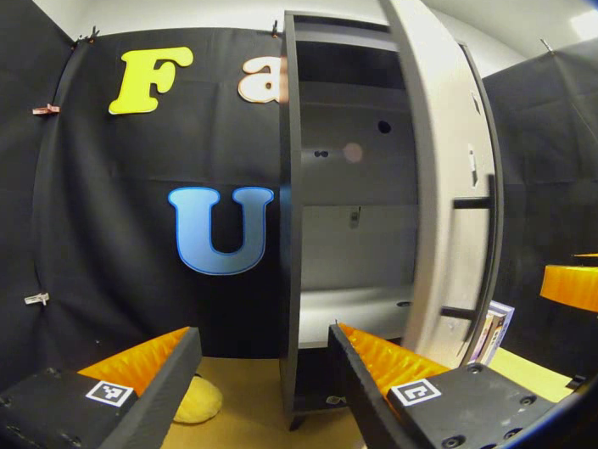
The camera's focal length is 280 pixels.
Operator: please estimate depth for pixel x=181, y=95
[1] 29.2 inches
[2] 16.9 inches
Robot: 1
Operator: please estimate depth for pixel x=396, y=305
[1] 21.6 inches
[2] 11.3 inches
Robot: 1
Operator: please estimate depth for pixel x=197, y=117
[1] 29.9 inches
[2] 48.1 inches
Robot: 1
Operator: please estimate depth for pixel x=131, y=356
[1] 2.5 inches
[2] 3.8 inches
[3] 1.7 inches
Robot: 2
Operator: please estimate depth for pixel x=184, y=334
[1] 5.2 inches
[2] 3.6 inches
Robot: 1
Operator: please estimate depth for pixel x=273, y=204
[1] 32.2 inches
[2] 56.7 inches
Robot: 1
